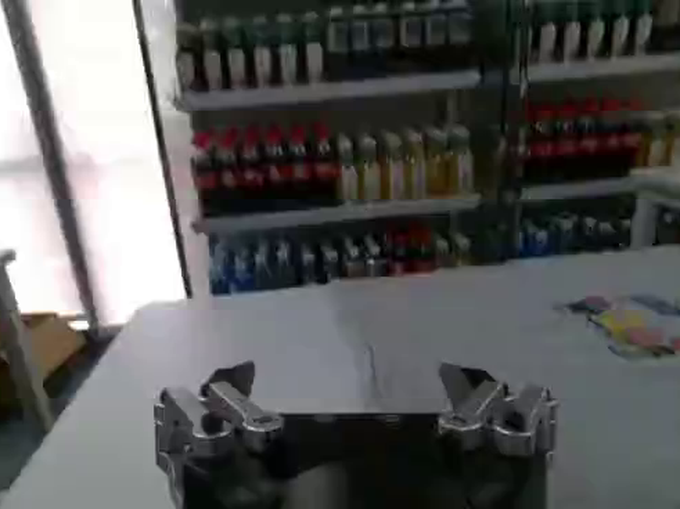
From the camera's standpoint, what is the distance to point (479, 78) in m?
1.284

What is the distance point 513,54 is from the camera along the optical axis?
1201mm

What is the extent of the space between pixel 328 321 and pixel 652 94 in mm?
1507

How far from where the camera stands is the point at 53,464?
1.052ft

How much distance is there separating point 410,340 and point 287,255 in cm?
94.1

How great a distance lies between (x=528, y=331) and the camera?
1.476 feet

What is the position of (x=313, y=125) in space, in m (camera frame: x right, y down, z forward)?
(-0.079, -0.380, 1.349)

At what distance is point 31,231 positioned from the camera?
1933 millimetres

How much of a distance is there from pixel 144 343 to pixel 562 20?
1.390 meters

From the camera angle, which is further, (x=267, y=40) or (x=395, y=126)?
(x=395, y=126)

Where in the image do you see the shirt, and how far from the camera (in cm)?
[652, 346], 41.6 cm

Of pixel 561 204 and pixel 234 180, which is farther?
pixel 561 204

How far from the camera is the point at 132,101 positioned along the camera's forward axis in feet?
5.889

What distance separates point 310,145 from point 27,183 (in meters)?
1.349

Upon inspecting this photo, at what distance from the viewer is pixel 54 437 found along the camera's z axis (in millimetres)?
344

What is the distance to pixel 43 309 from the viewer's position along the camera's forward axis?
6.728 ft

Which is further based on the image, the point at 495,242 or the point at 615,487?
the point at 495,242

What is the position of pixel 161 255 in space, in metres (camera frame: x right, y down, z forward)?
(-0.807, 0.003, 2.029)
